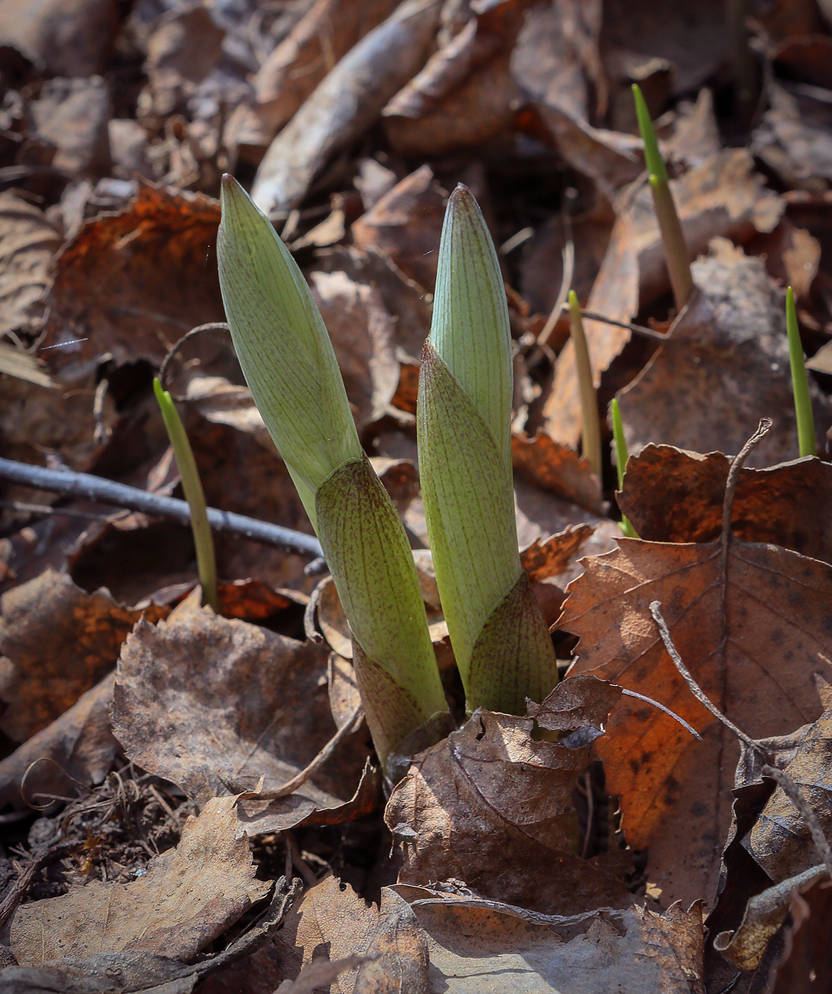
(1) Is the emerging sprout seen at (329, 470) less than 20 cm out from the lens?
Options: No | Yes
Solution: Yes
(2) Is the thin twig seen at (694, 684) less than 11 cm out from the lens?
Options: Yes | No
Solution: No
(3) Is the curled dry leaf seen at (645, 265) less than 10 cm out from the lens?
Options: No | Yes
Solution: No
(4) Is the pointed green tip seen at (648, 137) less than 11 cm out from the lens?
Options: Yes | No
Solution: No
(5) Is point (811, 739) less than 12 cm out from the lens?
Options: Yes | No
Solution: No
(6) Is point (542, 403) less than 60 cm out from the lens?
Options: Yes | No
Solution: Yes
(7) Camera-to-small green spike seen at (191, 496) range?
Options: 21 cm | 14 cm
Solution: 21 cm
(8) In this picture, how far from the camera is point (577, 280)?
Options: 50 cm | 16 cm | 28 cm | 89 cm
Solution: 28 cm
